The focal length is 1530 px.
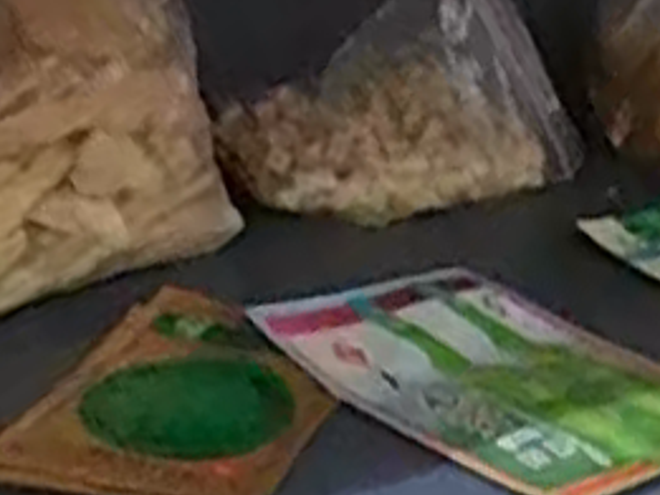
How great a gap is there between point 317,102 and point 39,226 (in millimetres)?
183

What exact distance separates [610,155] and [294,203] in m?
0.19

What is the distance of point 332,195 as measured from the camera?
2.423 ft

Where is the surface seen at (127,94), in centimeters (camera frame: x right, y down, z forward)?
(-7.8, -5.9, 60.7)

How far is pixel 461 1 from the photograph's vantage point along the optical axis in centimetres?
75.5

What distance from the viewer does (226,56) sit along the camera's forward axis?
826mm

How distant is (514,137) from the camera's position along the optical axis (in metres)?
0.77

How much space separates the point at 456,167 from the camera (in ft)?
2.48

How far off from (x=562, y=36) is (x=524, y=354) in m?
0.29

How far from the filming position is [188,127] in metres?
0.63

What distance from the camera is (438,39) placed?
75.5cm

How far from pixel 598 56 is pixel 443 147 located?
0.428 ft

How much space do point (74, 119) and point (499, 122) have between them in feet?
0.80

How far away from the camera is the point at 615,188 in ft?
2.60

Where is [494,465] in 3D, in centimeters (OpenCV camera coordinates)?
(5.5, 7.3, 50.9)

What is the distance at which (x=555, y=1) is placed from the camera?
0.83 m

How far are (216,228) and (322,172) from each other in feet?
0.23

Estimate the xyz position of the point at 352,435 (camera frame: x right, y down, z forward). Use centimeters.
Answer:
(0.8, 6.5, 52.8)
